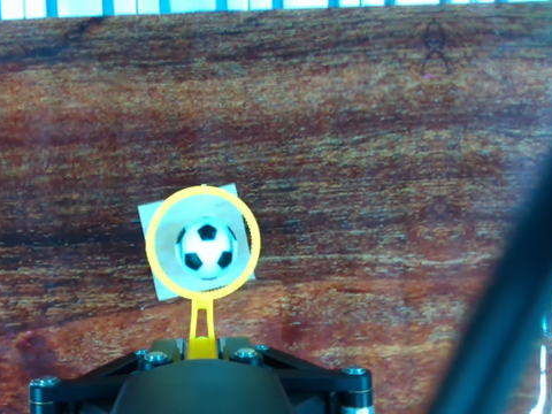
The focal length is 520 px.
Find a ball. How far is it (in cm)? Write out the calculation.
Location: (206, 246)
Opposite edges: (184, 269), (228, 225)
Size in pixels = √((228 - 184)² + (269 - 225)²) = 62 px
True size ≈ 3.4 cm
Depth = focal length · true size / size in pixels = 520 · 3.4 / 62 = 28.5 cm
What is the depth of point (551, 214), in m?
0.372
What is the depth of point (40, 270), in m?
0.370
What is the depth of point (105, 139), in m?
0.369
